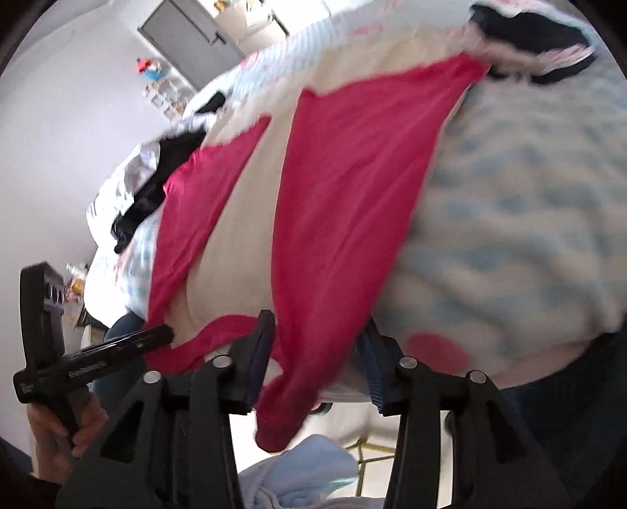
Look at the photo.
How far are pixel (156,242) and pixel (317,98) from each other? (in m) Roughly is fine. 0.31 meters.
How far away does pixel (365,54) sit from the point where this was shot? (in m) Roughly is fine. 0.36 meters.
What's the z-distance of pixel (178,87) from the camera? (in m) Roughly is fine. 2.18 meters.
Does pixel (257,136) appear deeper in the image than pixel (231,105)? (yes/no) No.
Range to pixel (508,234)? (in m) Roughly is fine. 0.10 meters.
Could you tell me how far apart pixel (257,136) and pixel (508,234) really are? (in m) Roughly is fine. 0.35 meters.
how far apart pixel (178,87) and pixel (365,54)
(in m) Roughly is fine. 3.12 meters.
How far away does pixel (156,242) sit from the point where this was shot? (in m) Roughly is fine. 0.29 meters.
